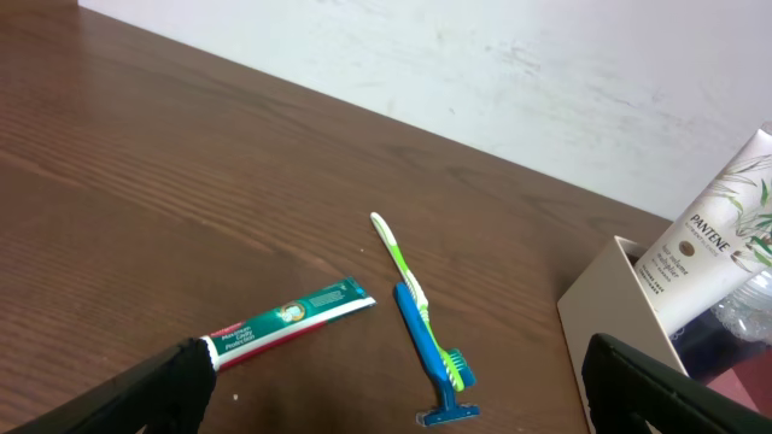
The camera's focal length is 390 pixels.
<question>For the hand to aim right at the toothbrush at (456, 368), up or down according to its camera?</question>
<answer>down</answer>
<question>The white Pantene tube at (712, 251), relative to the gripper: left side or right side?</question>
<answer>right</answer>
<question>How far forward along the tool axis does the white Pantene tube at (712, 251) sit relative to the gripper's fingertips? No need to be exact.</question>
<answer>roughly 14cm</answer>
